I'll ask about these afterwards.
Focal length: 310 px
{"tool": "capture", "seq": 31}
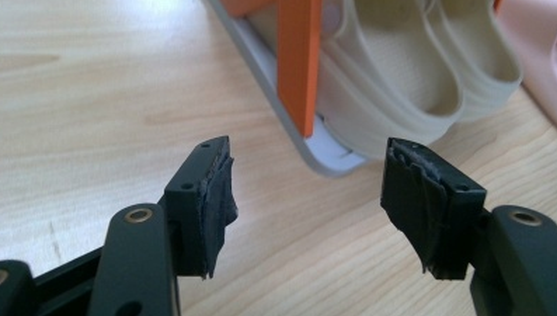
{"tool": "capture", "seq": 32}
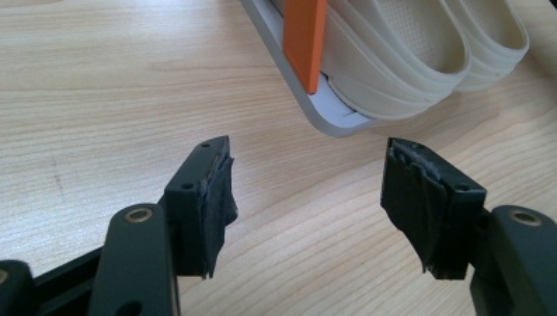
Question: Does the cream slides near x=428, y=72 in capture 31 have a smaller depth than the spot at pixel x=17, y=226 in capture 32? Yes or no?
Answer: No

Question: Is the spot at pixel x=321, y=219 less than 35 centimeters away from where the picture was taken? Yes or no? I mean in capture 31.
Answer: Yes

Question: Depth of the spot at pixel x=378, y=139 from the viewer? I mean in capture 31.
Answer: Approx. 19.2 centimeters

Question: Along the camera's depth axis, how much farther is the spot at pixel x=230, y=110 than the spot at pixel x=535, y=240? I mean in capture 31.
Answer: Approx. 14.4 centimeters

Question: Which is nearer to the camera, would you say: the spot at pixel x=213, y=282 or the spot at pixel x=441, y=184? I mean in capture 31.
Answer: The spot at pixel x=441, y=184

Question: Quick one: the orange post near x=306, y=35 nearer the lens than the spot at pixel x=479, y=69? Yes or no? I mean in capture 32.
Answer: Yes

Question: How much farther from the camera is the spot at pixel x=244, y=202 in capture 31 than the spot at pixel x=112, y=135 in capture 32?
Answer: 2.6 centimeters

